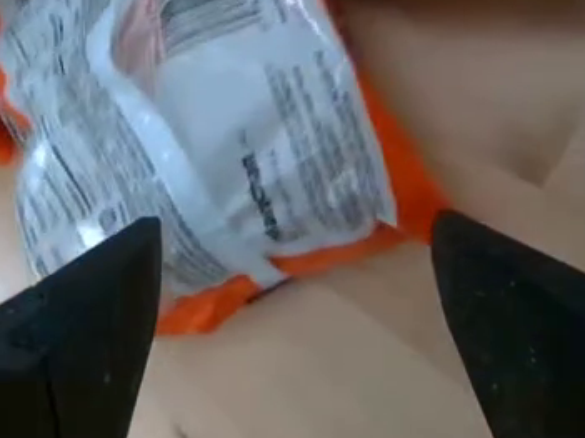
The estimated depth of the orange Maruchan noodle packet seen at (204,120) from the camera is 11.9 cm.
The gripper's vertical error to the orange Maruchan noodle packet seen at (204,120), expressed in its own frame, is 2.0 cm up.
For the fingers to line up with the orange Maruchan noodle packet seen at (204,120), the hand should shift 2.1 cm to the left.
